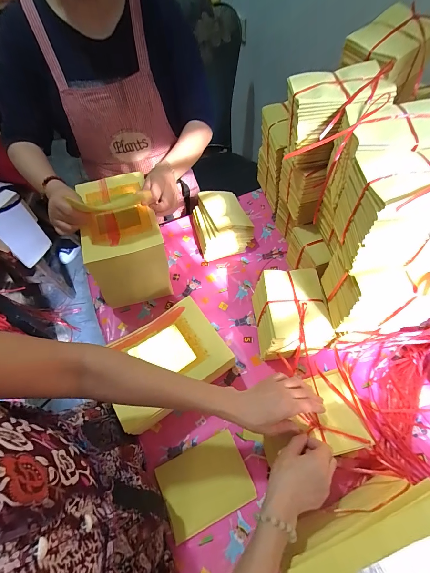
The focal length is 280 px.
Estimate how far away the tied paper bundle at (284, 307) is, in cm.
62.7
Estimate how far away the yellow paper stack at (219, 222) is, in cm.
79.9
